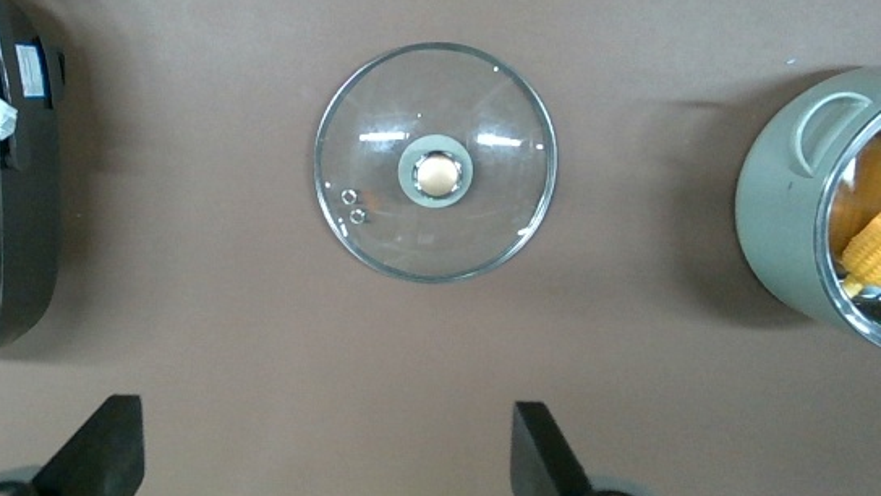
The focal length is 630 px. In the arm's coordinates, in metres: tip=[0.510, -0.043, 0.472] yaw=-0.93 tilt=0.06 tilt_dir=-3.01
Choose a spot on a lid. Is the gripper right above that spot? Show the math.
Lid: at (436, 149)
Where the gripper would land: (370, 195)
Gap right in the image ≈ 0.063 m
Gap up in the image ≈ 0.048 m
Image right, in the arm's axes = (cos(yaw), sin(yaw)) = (cos(-0.93), sin(-0.93)) = (0.598, -0.802)
Image up, in the arm's axes = (-sin(yaw), cos(yaw)) = (0.802, 0.598)
Move = gap right × image right + gap up × image up = 0.063 × (0.598, -0.802) + 0.048 × (0.802, 0.598) = (0.076, -0.022) m
Goal = tip + move = (0.510, -0.043) + (0.076, -0.022) = (0.586, -0.065) m
Length of the move = √(0.076² + (-0.022)²) = 0.079 m
Lined up (within 0.02 m)? 0.079 ≥ 0.02, so no
